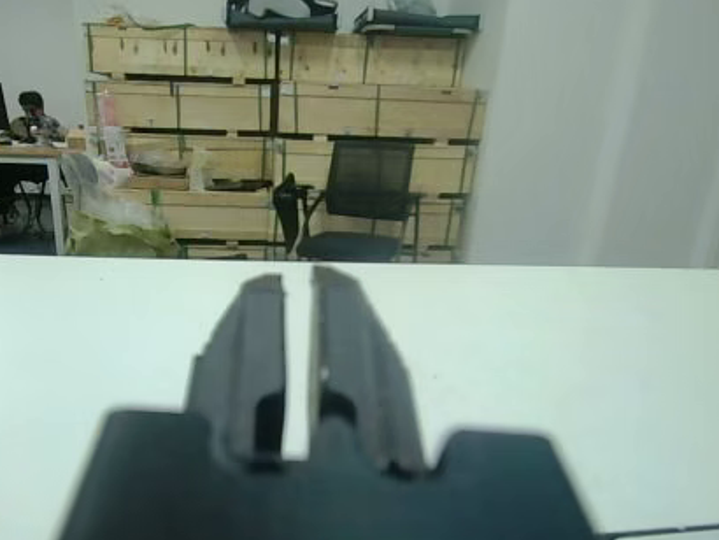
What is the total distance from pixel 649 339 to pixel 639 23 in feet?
7.753

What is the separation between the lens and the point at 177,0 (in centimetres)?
291.5

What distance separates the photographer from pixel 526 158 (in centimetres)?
250.8

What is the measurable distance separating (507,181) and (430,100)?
20.57 inches

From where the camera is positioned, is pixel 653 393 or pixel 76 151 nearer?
pixel 653 393

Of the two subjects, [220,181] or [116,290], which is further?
[220,181]

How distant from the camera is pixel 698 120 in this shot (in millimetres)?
2496

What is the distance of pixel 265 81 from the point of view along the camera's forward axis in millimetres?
2585

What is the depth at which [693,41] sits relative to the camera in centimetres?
242.8

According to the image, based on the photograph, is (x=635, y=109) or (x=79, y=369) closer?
(x=79, y=369)

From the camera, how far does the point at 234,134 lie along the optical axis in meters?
2.629

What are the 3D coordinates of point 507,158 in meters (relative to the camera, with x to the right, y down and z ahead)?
(0.657, -0.494, 2.504)

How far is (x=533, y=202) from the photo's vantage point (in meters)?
2.550

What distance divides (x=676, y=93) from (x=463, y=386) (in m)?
2.578

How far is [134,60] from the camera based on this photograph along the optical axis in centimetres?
254.1

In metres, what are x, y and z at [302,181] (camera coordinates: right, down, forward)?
(-0.280, -0.429, 2.560)

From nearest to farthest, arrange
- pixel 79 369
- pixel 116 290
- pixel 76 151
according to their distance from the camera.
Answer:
pixel 79 369 < pixel 116 290 < pixel 76 151

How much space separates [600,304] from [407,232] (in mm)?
2037

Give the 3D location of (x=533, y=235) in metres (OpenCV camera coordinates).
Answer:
(0.809, -0.152, 2.583)

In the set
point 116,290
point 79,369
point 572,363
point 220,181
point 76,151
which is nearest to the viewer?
point 79,369

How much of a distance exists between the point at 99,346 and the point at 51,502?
192mm

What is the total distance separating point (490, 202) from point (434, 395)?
2284mm

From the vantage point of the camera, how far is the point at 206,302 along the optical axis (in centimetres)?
51.7
